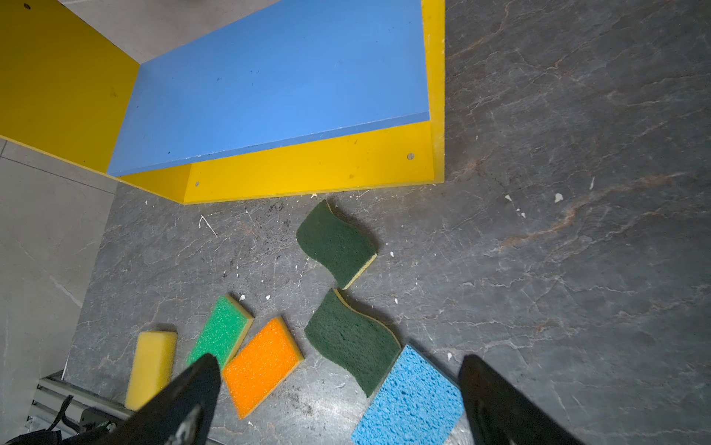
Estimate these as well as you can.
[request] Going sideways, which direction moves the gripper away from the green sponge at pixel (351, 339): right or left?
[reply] left
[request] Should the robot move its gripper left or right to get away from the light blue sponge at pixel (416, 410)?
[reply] left
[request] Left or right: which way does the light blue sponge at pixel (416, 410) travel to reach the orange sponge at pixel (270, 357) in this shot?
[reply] left
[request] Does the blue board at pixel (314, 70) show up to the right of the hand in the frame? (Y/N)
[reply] N
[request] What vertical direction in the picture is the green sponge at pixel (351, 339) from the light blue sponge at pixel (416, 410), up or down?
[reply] up
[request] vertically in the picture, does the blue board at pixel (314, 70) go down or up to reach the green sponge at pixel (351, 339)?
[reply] down
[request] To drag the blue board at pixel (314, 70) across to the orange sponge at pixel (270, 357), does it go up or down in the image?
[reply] down
